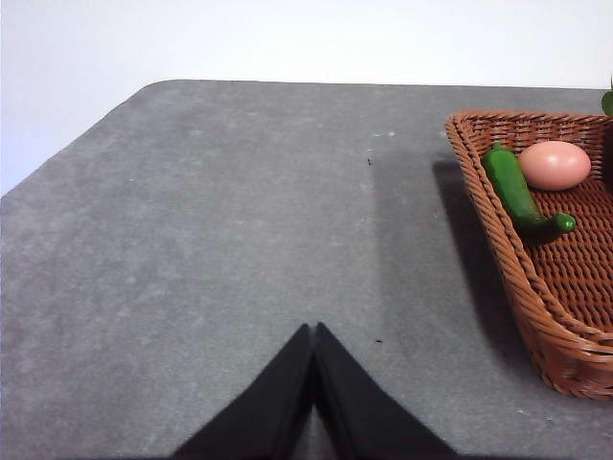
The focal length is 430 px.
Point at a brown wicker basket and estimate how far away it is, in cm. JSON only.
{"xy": [558, 283], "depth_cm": 29.7}
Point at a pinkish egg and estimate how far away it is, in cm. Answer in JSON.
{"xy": [554, 165], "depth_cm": 36.8}
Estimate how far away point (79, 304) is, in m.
0.293
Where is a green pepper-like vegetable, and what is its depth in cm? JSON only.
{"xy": [534, 229], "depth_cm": 30.3}
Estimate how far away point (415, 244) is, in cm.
34.9
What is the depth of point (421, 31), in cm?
66.2
